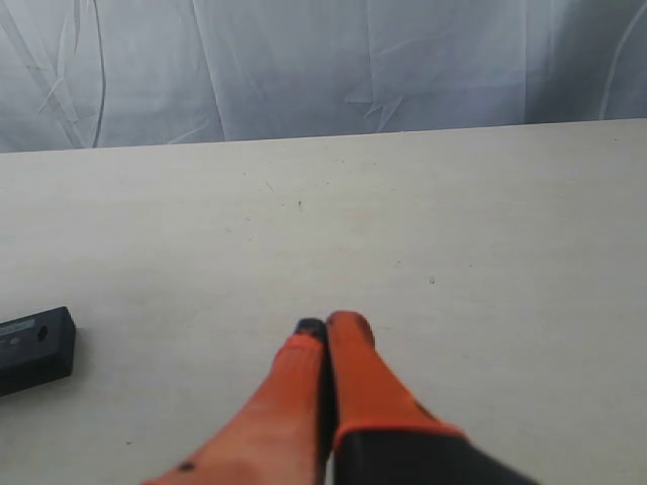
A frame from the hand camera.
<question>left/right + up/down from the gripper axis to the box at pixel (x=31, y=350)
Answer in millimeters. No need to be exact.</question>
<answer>You'd move 200 mm left and 130 mm down.</answer>
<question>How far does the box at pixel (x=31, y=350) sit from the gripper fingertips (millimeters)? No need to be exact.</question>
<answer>My estimate: 309 mm.</answer>
